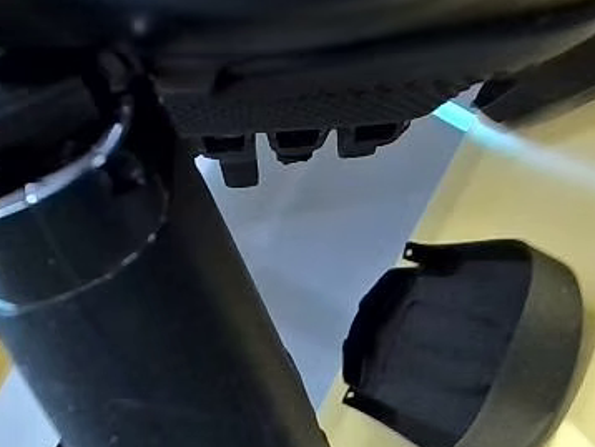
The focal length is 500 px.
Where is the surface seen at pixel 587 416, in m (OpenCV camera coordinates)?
(0.133, 0.090, 0.245)

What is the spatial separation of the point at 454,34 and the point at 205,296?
0.04 m

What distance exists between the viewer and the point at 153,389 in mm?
60

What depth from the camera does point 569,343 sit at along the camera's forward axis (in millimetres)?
259

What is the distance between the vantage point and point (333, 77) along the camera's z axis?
6.7 cm

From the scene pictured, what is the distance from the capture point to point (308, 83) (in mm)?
67

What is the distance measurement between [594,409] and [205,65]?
0.844 ft

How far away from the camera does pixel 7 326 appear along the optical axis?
57 mm

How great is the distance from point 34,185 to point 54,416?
31 mm

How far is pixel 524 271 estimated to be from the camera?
0.31m

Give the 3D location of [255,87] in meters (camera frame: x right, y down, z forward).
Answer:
(-0.006, -0.018, 0.066)

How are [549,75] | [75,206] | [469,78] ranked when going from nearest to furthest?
[75,206]
[469,78]
[549,75]

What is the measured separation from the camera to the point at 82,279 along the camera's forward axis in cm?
5.5

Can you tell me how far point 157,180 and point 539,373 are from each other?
246 mm

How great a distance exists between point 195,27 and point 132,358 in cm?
3.9

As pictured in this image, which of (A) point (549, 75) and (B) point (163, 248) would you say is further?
(A) point (549, 75)

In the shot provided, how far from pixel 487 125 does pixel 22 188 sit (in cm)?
57.5

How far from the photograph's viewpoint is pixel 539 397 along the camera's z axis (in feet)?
0.82

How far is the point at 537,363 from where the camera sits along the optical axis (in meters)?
0.25

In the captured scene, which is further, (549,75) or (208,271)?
(549,75)

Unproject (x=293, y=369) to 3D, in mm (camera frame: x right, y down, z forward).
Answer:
(-1, 22, 74)

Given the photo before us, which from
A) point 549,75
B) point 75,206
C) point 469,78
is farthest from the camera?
point 549,75
